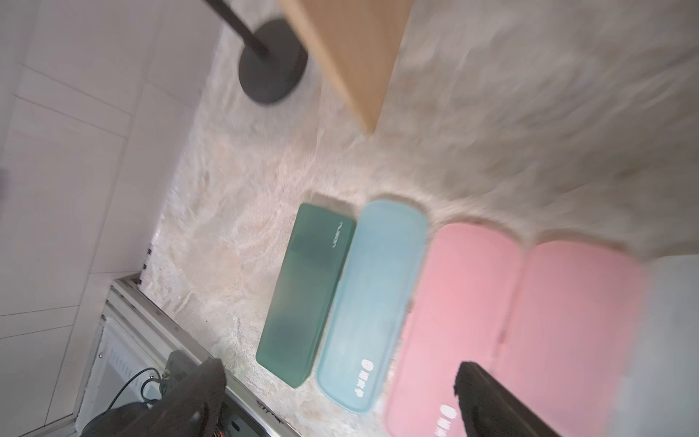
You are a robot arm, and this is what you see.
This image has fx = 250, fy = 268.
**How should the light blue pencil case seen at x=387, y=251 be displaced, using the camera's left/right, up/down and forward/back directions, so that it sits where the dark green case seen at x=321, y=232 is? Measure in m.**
left 0.077 m / up 0.019 m / forward 0.032 m

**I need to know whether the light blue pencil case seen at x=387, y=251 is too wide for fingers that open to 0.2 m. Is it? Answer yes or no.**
no

